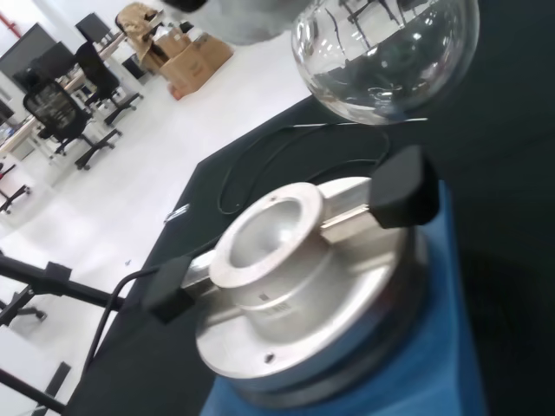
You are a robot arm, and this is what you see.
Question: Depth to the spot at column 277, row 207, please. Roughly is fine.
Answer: About 0.31 metres

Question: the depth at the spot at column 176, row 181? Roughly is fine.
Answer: About 3.37 metres

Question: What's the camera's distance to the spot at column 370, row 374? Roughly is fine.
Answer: About 0.25 metres

